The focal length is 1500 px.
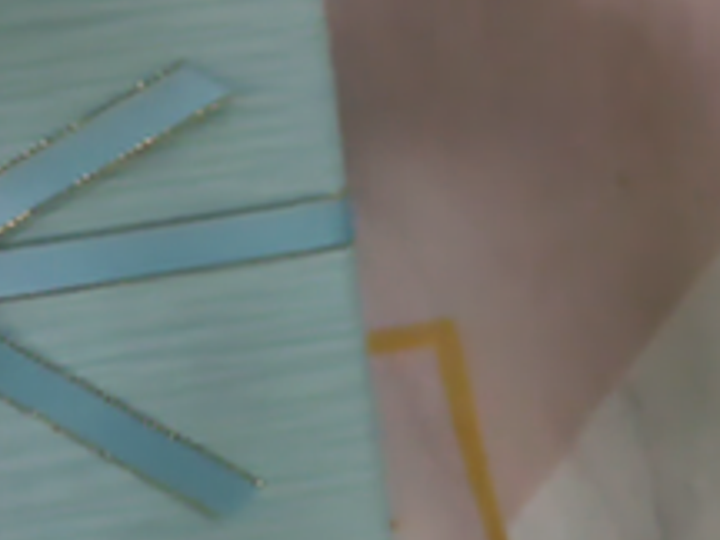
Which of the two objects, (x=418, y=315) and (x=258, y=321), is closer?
(x=258, y=321)

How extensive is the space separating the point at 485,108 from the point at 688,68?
0.048 m

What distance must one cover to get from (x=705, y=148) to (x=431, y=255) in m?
0.068

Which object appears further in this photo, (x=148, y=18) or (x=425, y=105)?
(x=425, y=105)

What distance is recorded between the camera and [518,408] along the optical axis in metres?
0.344

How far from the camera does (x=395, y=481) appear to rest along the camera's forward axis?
335 mm

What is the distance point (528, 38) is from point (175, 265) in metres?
0.138

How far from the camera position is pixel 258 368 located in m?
0.261

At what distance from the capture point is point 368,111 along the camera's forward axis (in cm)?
35.2

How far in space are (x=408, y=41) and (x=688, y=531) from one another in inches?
4.93

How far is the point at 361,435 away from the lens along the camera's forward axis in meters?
0.266

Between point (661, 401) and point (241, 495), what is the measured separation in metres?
0.123

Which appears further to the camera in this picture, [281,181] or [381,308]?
[381,308]

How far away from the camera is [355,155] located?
350 mm

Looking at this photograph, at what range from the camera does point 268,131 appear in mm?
257

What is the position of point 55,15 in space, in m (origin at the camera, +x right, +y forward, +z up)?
(-0.050, 0.247, 0.043)

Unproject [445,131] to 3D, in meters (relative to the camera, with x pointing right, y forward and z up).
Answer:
(0.019, 0.355, 0.032)

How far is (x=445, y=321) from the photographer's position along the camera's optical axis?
0.345 meters

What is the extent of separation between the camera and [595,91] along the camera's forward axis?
36.3cm

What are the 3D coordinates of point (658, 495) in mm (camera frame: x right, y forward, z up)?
(64, 346, -49)

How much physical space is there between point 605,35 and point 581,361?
3.05 inches
